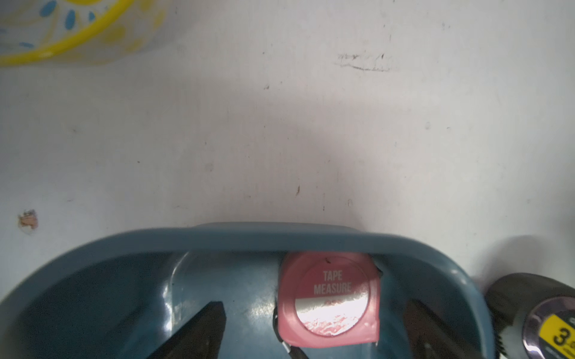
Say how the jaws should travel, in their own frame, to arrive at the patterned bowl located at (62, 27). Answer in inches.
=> left: 4.2 / up: 4.2 / forward: 1.9
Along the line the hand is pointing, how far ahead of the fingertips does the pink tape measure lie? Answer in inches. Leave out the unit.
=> 0.2
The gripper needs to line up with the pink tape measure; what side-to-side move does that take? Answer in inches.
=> right: 0.6
